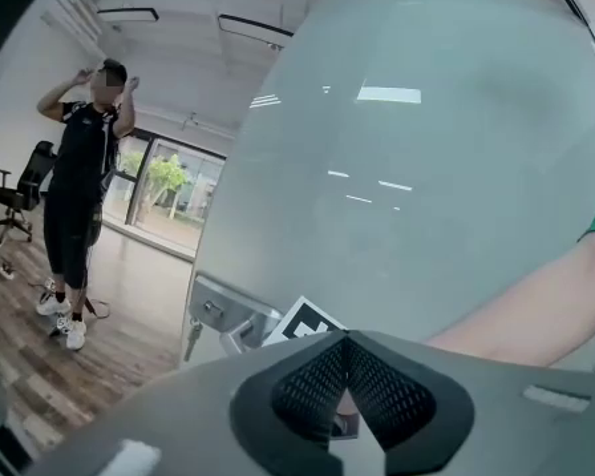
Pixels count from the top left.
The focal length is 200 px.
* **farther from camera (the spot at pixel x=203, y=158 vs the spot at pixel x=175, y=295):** spot at pixel x=203, y=158
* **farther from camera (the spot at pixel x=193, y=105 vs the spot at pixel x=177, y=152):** spot at pixel x=177, y=152
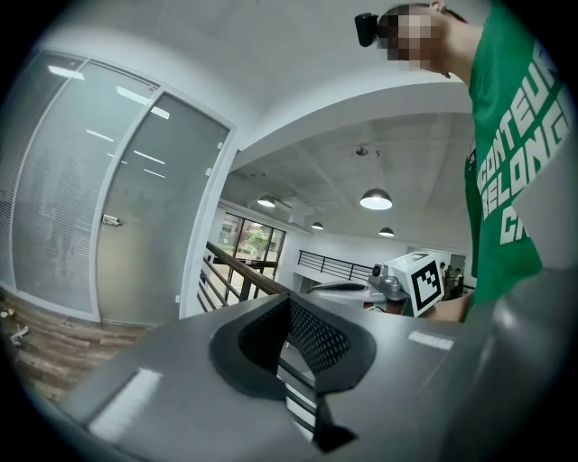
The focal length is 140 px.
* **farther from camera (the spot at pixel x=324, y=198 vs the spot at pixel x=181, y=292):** spot at pixel x=324, y=198
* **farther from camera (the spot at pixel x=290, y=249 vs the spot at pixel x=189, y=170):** spot at pixel x=290, y=249
